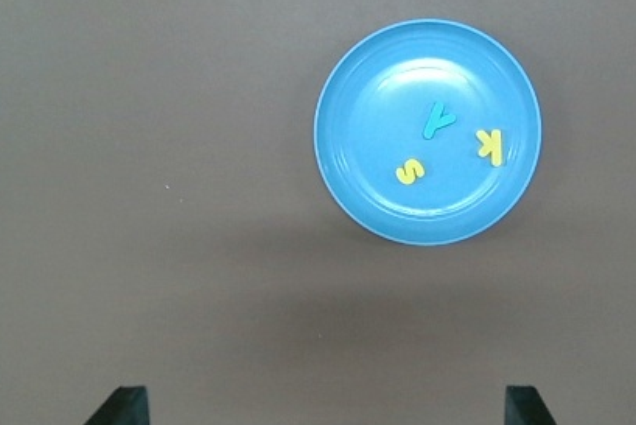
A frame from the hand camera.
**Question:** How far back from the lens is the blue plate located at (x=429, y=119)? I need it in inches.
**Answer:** 21.2

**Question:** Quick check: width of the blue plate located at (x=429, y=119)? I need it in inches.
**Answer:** 7.8

